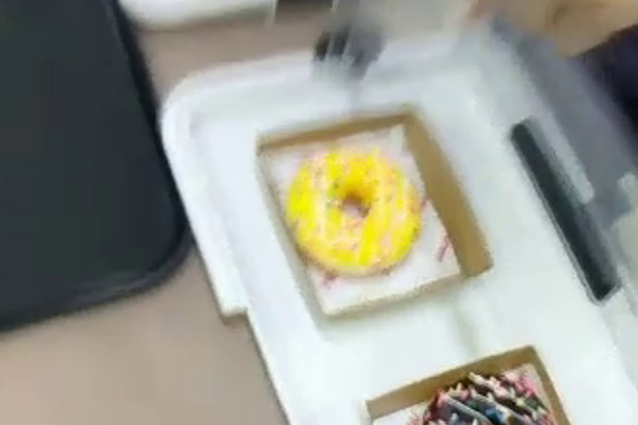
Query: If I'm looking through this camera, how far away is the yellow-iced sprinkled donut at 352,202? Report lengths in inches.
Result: about 19.1 inches
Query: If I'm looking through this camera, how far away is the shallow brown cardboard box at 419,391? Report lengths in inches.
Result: about 17.4 inches
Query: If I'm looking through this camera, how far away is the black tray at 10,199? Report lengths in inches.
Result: about 17.7 inches
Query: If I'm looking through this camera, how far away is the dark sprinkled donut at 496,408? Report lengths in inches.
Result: about 17.0 inches
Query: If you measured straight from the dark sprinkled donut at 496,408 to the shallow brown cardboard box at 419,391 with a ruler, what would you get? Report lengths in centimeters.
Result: about 5.1 centimeters
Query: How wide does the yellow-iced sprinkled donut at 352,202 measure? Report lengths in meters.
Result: about 0.091 meters
